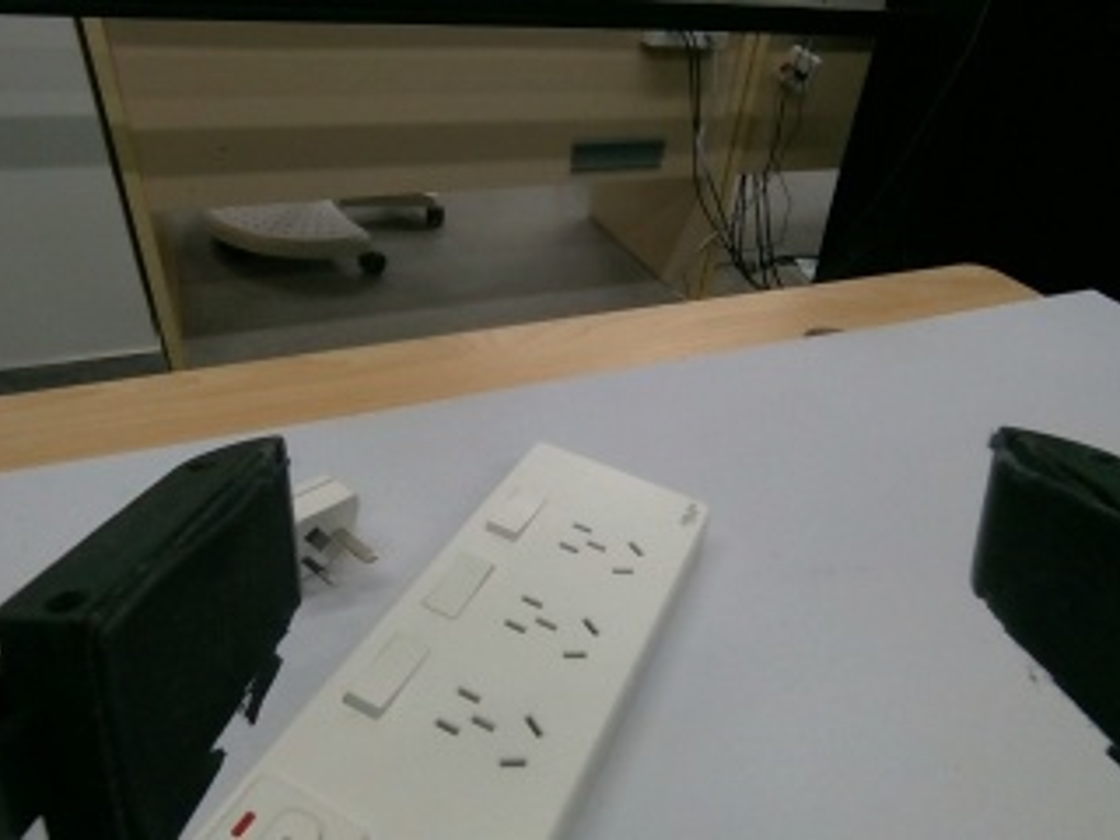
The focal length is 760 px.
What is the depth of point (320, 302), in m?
1.750
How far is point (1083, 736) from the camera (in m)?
0.280
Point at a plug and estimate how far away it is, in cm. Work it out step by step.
Location: (327, 502)
Endpoints: (314, 482), (338, 559)
Size in the image = √((338 − 314)² + (559 − 482)²) = 81 px
Real size ≈ 3.1 cm
Depth = focal length × real size ÷ size in the image = 760 × 3.1 ÷ 81 = 29.1 cm
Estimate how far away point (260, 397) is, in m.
0.432
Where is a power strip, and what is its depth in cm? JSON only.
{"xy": [439, 743], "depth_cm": 22.9}
